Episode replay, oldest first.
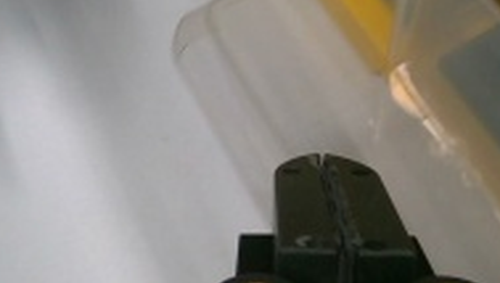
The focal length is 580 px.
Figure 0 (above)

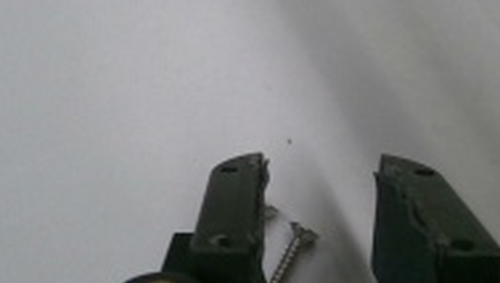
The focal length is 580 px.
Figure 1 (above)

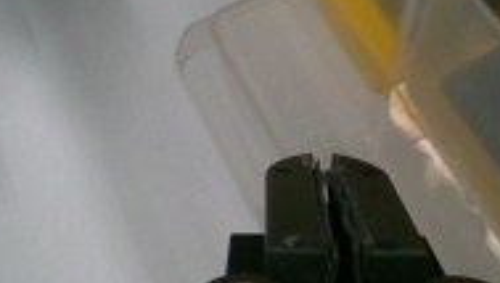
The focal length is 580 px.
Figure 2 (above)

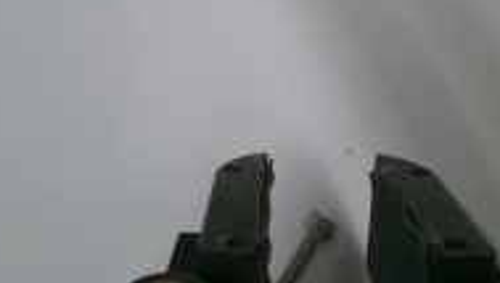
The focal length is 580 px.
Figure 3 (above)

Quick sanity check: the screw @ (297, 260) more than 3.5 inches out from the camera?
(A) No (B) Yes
(B) Yes

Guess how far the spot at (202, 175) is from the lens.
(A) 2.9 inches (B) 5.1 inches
(B) 5.1 inches

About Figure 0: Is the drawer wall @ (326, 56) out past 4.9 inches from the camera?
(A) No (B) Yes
(B) Yes

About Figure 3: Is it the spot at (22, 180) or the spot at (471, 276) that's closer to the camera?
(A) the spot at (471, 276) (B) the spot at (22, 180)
(A) the spot at (471, 276)

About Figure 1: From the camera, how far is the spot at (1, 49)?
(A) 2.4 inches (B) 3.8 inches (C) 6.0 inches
(C) 6.0 inches

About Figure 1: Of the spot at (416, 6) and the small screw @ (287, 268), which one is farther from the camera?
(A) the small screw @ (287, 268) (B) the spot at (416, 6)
(B) the spot at (416, 6)

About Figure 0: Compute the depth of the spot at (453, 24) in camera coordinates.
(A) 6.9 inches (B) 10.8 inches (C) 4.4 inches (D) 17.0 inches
(A) 6.9 inches

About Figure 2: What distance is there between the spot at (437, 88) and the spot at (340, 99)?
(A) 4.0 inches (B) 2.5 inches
(B) 2.5 inches

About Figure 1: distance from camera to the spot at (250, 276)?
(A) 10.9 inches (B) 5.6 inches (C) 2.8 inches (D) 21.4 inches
(C) 2.8 inches

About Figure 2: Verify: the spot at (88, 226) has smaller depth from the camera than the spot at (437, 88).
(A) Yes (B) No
(B) No

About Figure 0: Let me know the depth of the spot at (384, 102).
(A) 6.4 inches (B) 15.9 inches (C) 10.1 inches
(C) 10.1 inches

